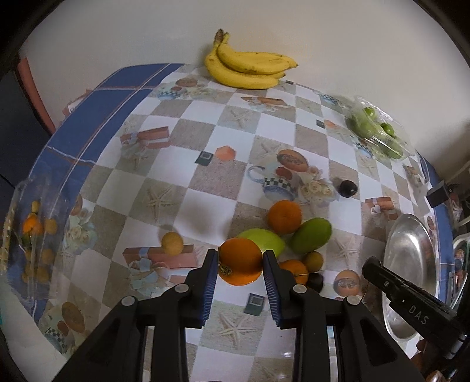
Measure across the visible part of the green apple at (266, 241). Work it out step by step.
Actual span ≈ 4.4 cm
Edge pixels: (247, 229), (282, 251)
Span in pixels = √((282 − 247)² + (251 − 229)²) = 41 px
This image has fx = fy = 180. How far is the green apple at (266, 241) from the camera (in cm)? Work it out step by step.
Distance from the camera = focal length × actual span ÷ span in pixels = 180 × 4.4 ÷ 41 = 19.3 cm
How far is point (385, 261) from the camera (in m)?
0.183
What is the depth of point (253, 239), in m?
0.178
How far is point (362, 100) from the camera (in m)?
0.318
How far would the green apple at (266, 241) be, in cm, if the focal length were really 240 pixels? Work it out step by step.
Distance from the camera = focal length × actual span ÷ span in pixels = 240 × 4.4 ÷ 41 = 25.8 cm
